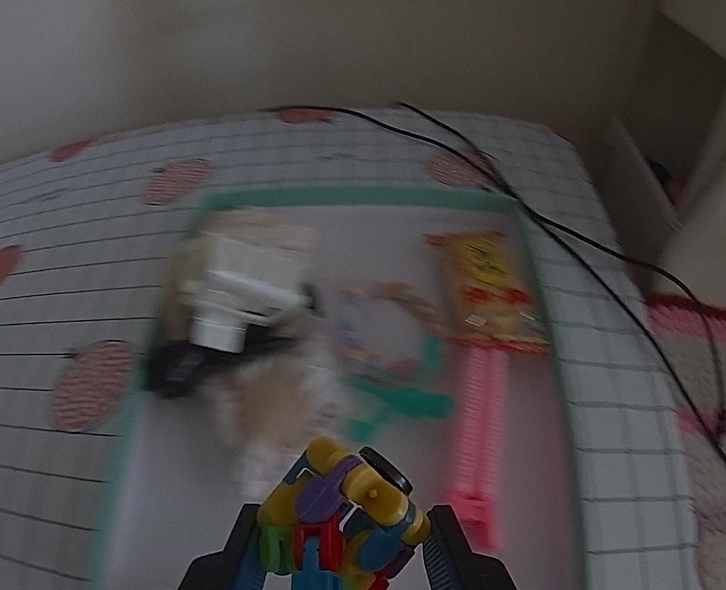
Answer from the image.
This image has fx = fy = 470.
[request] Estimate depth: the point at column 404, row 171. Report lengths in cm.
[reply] 39.9 cm.
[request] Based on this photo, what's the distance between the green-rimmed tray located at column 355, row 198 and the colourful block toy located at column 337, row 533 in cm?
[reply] 27.4 cm.
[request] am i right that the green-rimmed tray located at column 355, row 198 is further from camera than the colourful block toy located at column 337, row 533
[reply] Yep.
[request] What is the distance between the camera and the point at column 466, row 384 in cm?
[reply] 23.2 cm.
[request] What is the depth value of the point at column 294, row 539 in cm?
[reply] 8.9 cm.
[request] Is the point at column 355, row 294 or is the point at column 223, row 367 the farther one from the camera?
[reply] The point at column 355, row 294.
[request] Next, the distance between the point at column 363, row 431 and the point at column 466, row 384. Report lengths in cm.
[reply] 5.8 cm.
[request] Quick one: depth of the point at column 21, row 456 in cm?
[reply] 22.8 cm.
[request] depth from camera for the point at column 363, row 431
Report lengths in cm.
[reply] 22.9 cm.
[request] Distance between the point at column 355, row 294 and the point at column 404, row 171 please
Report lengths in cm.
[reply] 15.4 cm.
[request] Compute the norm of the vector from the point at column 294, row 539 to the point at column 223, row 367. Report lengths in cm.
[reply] 16.1 cm.
